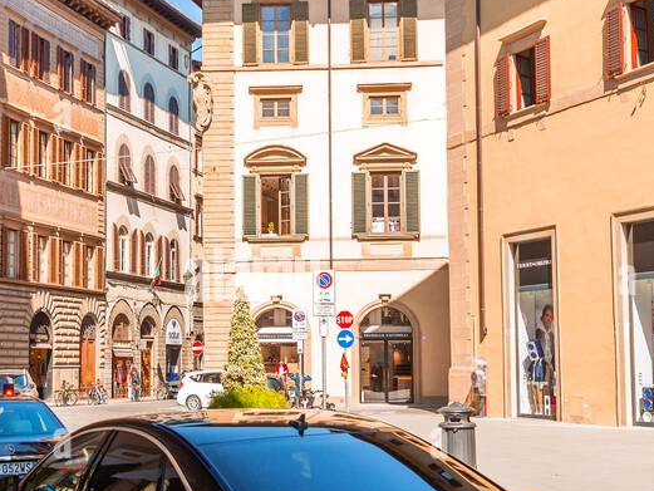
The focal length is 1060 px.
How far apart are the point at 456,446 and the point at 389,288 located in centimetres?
2534

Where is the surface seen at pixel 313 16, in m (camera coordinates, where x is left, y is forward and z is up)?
(0.55, 38.18, 7.99)

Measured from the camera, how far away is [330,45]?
38.1m

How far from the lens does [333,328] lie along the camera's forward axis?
3778cm

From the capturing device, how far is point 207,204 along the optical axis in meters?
37.7

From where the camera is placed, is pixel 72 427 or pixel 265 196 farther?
pixel 265 196

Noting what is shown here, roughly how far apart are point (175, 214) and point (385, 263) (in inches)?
899

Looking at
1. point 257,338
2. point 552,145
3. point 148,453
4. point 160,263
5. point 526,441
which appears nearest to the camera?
point 148,453

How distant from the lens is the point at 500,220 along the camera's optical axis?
27342 millimetres

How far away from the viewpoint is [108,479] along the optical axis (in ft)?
16.4

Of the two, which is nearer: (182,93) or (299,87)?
(299,87)

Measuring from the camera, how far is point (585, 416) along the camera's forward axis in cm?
2416

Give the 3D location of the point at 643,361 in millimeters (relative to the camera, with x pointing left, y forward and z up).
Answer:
(-6774, 23144, -2519)

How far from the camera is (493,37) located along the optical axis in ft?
92.2

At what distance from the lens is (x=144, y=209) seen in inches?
2123

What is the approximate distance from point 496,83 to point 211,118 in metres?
13.3

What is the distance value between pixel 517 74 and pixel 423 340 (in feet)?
41.3

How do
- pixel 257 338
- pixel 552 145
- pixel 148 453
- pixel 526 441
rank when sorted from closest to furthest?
pixel 148 453 → pixel 526 441 → pixel 552 145 → pixel 257 338

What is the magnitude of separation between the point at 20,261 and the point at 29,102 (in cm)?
690

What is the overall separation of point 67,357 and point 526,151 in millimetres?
25949

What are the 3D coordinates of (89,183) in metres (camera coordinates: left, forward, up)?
(11.07, 48.92, 2.84)

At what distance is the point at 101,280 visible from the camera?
49011 millimetres

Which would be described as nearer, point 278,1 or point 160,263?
point 278,1
